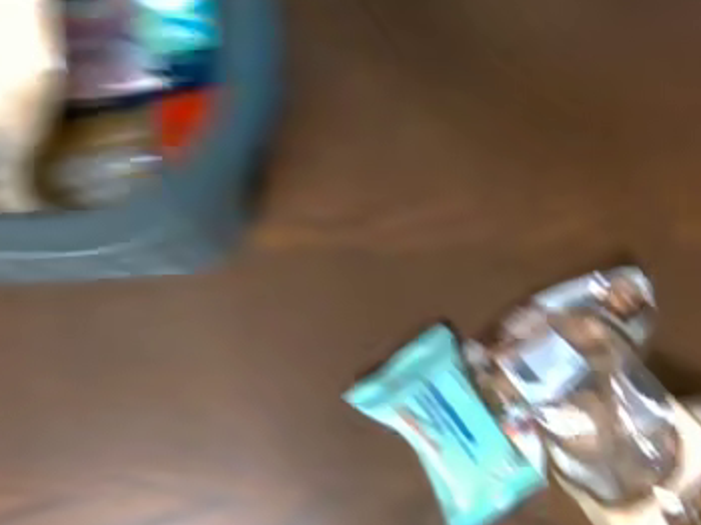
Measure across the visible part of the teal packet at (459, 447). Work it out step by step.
Real size ≈ 13.2 cm
Endpoints: (392, 357), (507, 512)
Size in pixels = √((507 − 392)² + (512 − 357)²) = 193 px
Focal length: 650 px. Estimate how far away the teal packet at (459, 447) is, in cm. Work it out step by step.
Distance from the camera = focal length × real size ÷ size in pixels = 650 × 13.2 ÷ 193 = 44.5 cm
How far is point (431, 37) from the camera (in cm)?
51.8
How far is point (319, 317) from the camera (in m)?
0.488
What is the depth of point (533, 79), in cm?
51.3
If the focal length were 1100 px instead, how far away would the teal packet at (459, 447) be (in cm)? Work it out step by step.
Distance from the camera = focal length × real size ÷ size in pixels = 1100 × 13.2 ÷ 193 = 75.2 cm
